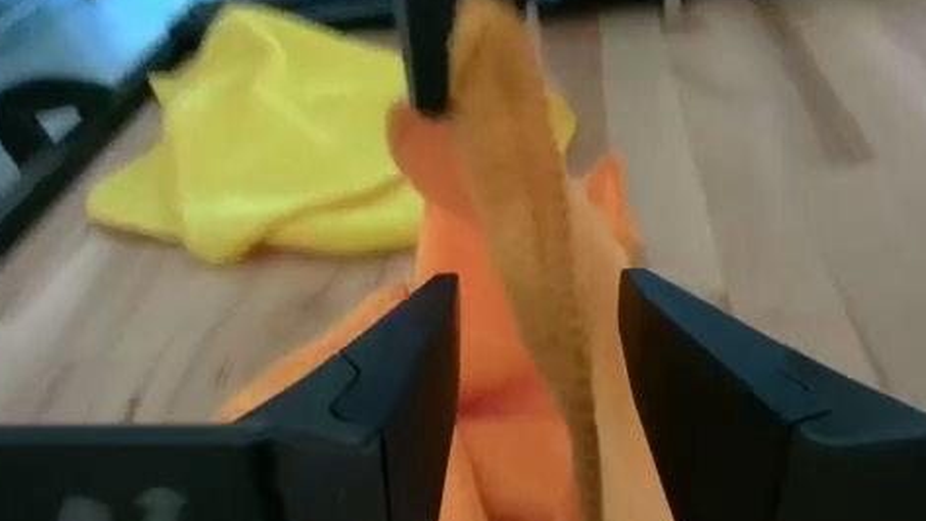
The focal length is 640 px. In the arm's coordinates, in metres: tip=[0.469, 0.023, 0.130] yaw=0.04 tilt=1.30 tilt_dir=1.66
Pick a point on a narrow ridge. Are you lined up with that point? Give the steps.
Narrow ridge: pixel (529, 222)
Spot straight below the gripper: (536, 298)
Error right in the picture ~ 0.002 m
Error up in the picture ~ -0.004 m
Picture right, in the arm's axes = (cos(yaw), sin(yaw)) = (cos(0.04), sin(0.04)) = (0.999, 0.040)
Picture up, in the arm's axes = (-sin(yaw), cos(yaw)) = (-0.040, 0.999)
Move = error right * picture right + error up * picture up = 0.002 * (0.999, 0.040) + (-0.004) * (-0.040, 0.999) = (0.002, -0.004) m
Target = tip + move = (0.469, 0.023) + (0.002, -0.004) = (0.471, 0.019) m
Distance to move = sqrt(0.002**2 + (-0.004)**2) = 0.004 m
Lined up (within 0.02 m)? 0.004 < 0.02, so yes
